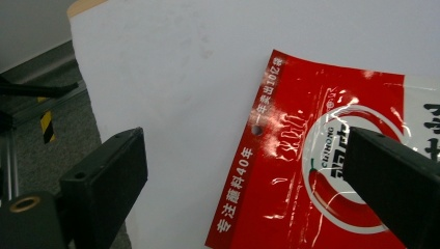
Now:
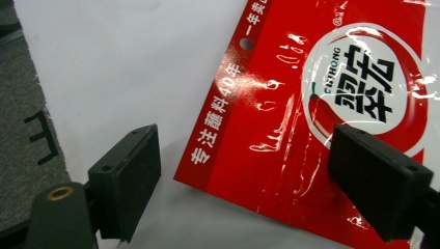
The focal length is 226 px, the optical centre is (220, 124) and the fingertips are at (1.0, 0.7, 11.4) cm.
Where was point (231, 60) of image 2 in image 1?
[246, 144]
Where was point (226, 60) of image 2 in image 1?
[242, 145]
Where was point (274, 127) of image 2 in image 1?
[281, 198]
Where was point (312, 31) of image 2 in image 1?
[310, 114]
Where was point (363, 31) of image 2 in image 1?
[352, 112]
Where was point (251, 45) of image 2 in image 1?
[261, 129]
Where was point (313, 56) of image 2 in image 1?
[311, 136]
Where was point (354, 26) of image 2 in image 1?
[344, 107]
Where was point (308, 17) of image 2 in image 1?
[307, 101]
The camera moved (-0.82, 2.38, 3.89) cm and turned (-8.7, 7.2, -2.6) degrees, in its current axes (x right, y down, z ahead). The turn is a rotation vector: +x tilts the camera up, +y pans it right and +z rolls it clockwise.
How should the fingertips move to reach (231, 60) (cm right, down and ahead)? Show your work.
In image 1: (246, 144)
Lens distortion: small
With the camera's turn undone = (246, 144) rotated by (8.7, -7.2, 2.6) degrees = (217, 110)
Disparity in y = 110 - 60 = 50 px
Pixels from centre = 110 - 124 = -14 px
Depth = (focal length × move down - pixels from centre × move ahead) / disparity = (226 × 2.38 - (-14) × 3.89) / 50 = (537.88 - (-54.46)) / 50 = 592.34 / 50 = 11.8 cm
Right of the camera = (x - centre x) × depth / focal length = (231 - 220) × 11.8 / 226 = 0.6 cm
Down from the camera = (y - centre y) × depth / focal length = (60 - 124) × 11.8 / 226 = -3.3 cm
From the fingertips = (right, down, depth) - fingertips = (0.6, -3.3, 11.8) - (1.0, 0.7, 11.4) = (-0.4, -4.0, 0.4) cm
Between the fingers? no
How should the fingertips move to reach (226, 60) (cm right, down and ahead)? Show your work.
In image 1: (242, 145)
Lens distortion: small
With the camera's turn undone = (242, 145) rotated by (8.7, -7.2, 2.6) degrees = (213, 111)
Disparity in y = 111 - 60 = 51 px
Pixels from centre = 111 - 124 = -13 px
Depth = (focal length × move down - pixels from centre × move ahead) / disparity = (226 × 2.38 - (-13) × 3.89) / 51 = (537.88 - (-50.57)) / 51 = 588.45 / 51 = 11.5 cm
Right of the camera = (x - centre x) × depth / focal length = (226 - 220) × 11.5 / 226 = 0.3 cm
Down from the camera = (y - centre y) × depth / focal length = (60 - 124) × 11.5 / 226 = -3.3 cm
From the fingertips = (right, down, depth) - fingertips = (0.3, -3.3, 11.5) - (1.0, 0.7, 11.4) = (-0.7, -4.0, 0.1) cm
Between the fingers? no
